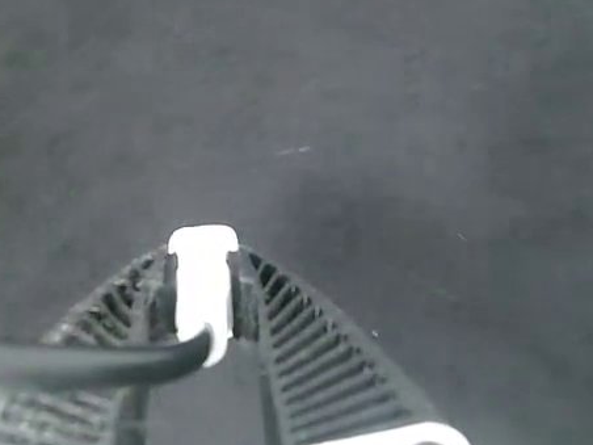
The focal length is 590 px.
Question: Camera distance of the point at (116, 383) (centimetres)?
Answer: 8.7

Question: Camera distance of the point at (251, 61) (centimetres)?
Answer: 18.9

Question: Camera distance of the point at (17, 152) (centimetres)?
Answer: 17.4

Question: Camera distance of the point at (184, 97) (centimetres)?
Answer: 18.4

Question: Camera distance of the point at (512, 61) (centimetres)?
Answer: 20.4

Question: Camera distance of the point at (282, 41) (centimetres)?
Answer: 19.1

